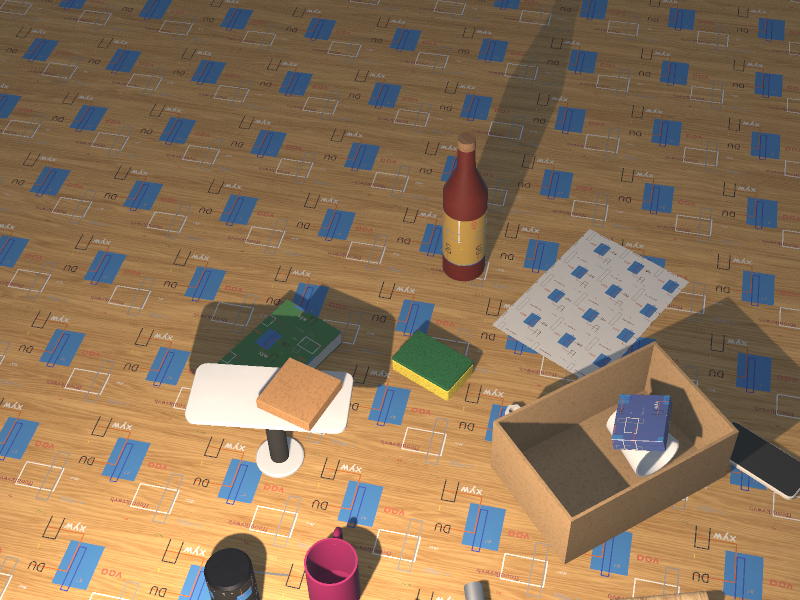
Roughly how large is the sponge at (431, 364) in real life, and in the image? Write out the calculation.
Real size ≈ 12.0 cm
Edge pixels: (402, 347), (463, 383)
Size in the image = √((463 - 402)² + (383 - 347)²) = 71 px
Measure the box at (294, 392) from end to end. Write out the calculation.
Real size ≈ 9.5 cm
Edge pixels: (271, 381), (327, 407)
Size in the image = √((327 - 271)² + (407 - 381)²) = 62 px
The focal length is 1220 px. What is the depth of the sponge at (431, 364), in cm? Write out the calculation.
Distance = focal length × real size / size in the image = 1220 × 12.0 / 71 = 206.2 cm
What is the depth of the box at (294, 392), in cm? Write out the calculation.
Distance = focal length × real size / size in the image = 1220 × 9.5 / 62 = 186.9 cm
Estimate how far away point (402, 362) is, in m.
2.003
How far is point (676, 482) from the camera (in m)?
1.800
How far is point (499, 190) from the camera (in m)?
2.314
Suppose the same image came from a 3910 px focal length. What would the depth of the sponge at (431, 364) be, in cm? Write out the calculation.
Distance = focal length × real size / size in the image = 3910 × 12.0 / 71 = 660.8 cm
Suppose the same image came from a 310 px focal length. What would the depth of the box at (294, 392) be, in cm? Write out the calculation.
Distance = focal length × real size / size in the image = 310 × 9.5 / 62 = 47.5 cm
